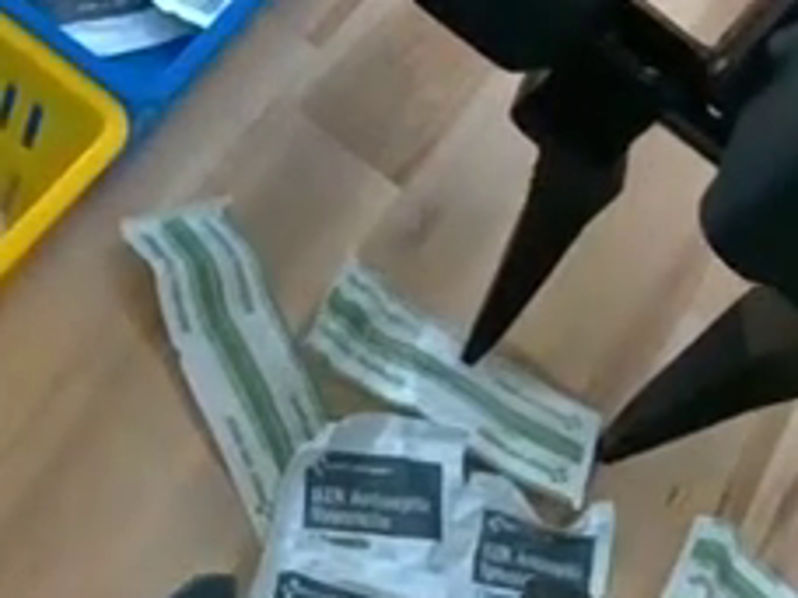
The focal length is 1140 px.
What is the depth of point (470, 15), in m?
0.231
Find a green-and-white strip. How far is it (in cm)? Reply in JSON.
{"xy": [246, 375], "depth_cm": 28.4}
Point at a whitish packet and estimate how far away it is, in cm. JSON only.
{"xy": [519, 550], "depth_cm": 29.1}
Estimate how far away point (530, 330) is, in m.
0.317
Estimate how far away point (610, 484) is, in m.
0.309
